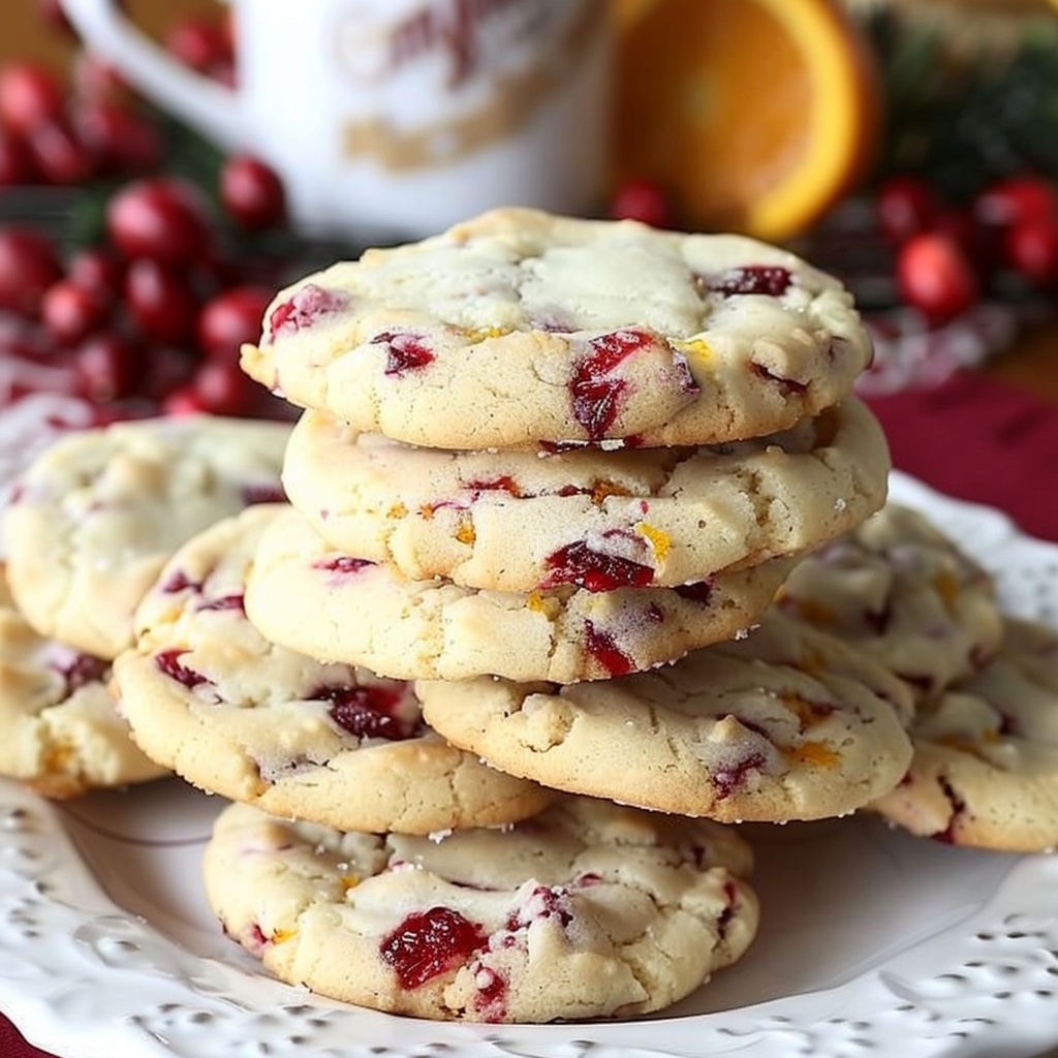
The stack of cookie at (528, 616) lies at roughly 303 mm from the camera.
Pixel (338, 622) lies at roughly 310 mm from the camera.
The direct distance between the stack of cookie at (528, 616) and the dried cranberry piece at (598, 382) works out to 28 mm.
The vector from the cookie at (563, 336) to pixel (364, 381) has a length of 23 mm.
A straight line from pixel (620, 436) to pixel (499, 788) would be 46 mm long.
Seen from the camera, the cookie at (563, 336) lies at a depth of 304 mm.
